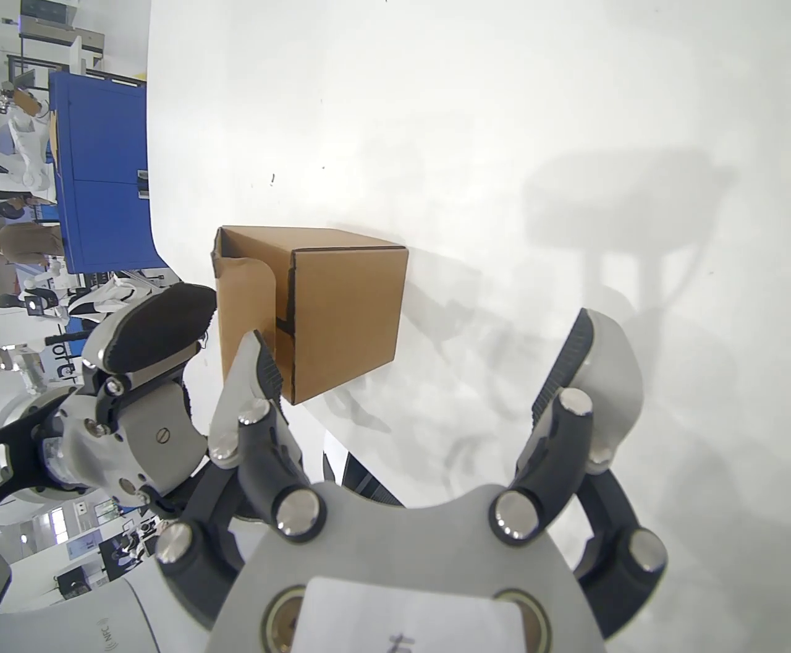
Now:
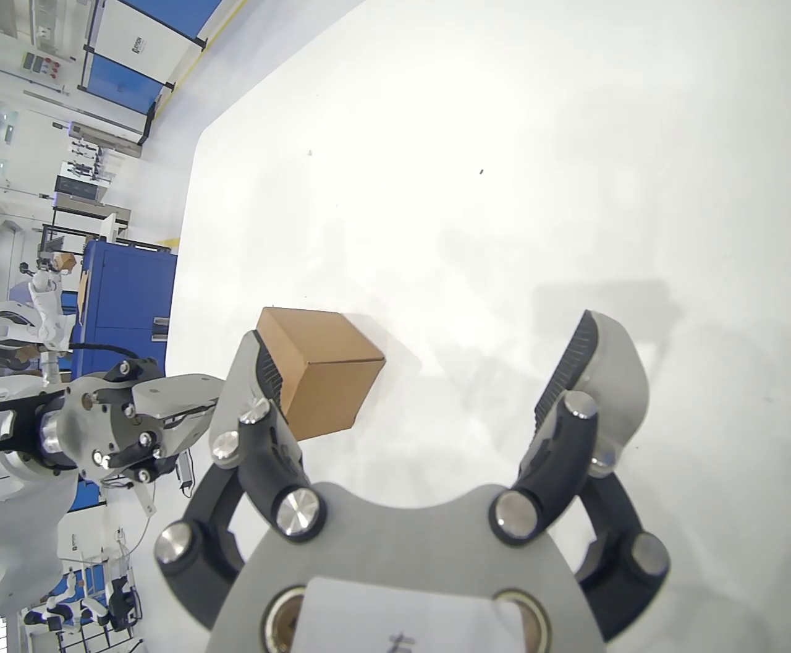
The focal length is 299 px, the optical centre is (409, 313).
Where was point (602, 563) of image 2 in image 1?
on the gripper
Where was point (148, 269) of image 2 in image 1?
[125, 109]
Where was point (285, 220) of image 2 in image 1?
[293, 24]
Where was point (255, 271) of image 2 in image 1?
[248, 115]
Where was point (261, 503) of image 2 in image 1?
on the gripper
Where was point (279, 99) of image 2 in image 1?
out of view
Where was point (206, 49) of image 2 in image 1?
out of view
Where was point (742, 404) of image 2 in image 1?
out of view
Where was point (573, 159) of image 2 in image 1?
out of view
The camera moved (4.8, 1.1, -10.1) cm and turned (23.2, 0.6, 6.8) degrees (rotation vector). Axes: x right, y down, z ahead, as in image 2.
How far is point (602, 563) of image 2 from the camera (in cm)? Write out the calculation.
Same point in image 1: it moves with the camera, so can't triangulate
Estimated depth: about 6.5 cm
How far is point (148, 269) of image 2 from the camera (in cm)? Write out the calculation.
Same point in image 1: (125, 109)
Lens distortion: too large to triangulate
Estimated depth: about 110.6 cm
